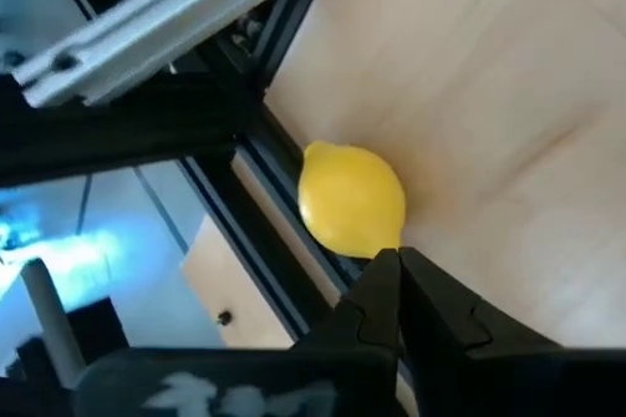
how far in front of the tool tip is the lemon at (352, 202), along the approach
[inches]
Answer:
2.3 inches along the approach axis.
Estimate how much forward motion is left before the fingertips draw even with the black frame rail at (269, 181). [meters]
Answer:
About 0.107 meters along the axis.
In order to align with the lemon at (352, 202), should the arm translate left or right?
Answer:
Going by the photo, left.
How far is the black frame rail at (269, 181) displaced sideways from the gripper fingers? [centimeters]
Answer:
About 5.8 centimeters to the left, I think.
